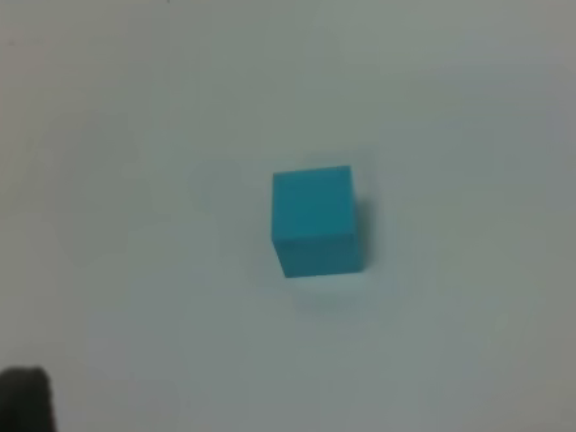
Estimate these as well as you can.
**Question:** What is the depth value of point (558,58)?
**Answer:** roughly 18.7 inches

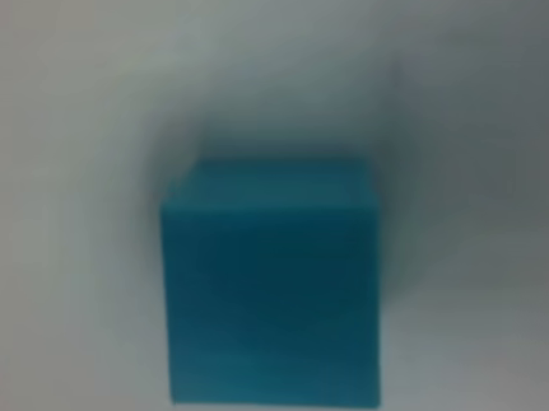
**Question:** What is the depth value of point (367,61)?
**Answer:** roughly 6.9 inches

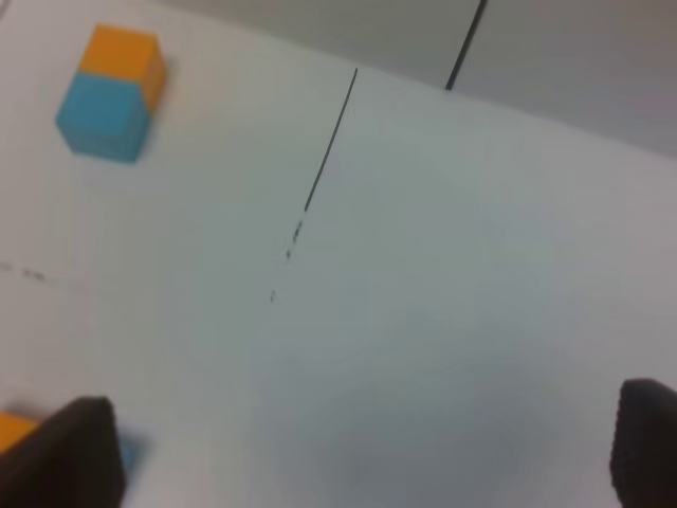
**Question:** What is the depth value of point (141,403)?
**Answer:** roughly 14.5 inches

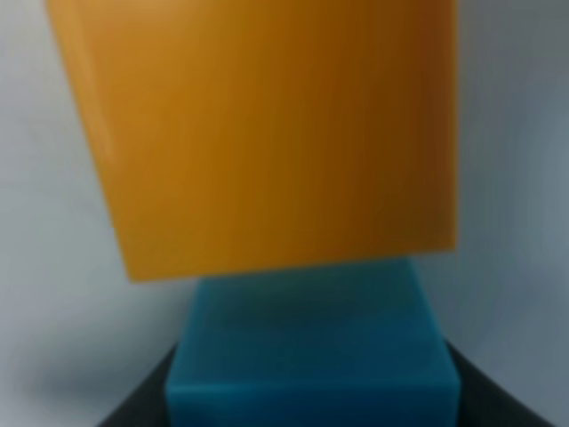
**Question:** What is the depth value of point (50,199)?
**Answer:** roughly 4.6 inches

